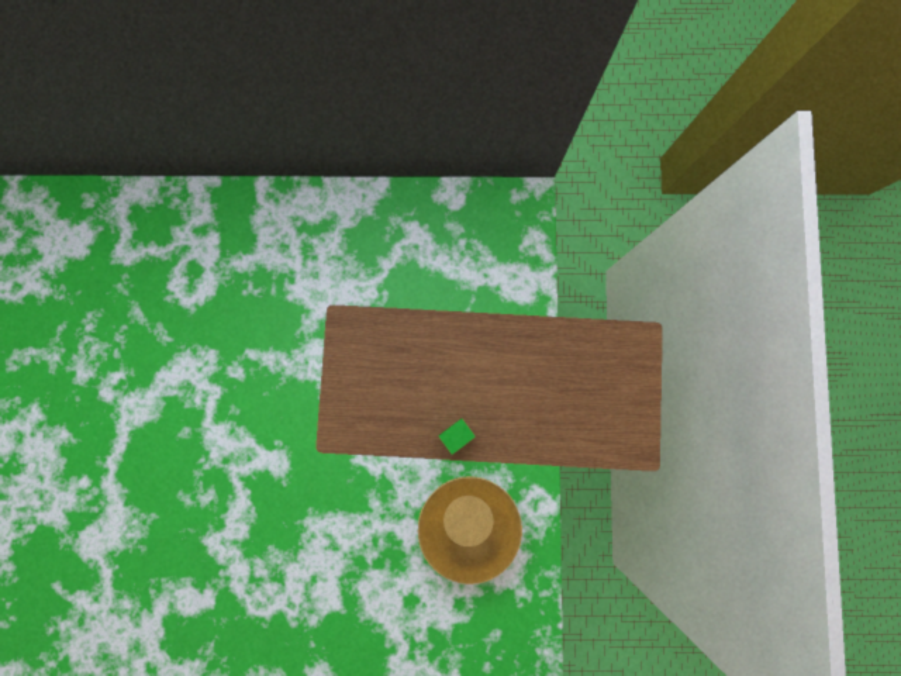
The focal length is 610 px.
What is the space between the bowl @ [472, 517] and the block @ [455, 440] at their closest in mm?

41 mm

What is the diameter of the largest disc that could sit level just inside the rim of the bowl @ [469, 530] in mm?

171 mm

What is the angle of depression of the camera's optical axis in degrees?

84°

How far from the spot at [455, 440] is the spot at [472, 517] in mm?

150 mm

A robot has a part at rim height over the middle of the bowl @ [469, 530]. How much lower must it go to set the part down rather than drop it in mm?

77 mm

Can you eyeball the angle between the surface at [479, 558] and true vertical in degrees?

40°

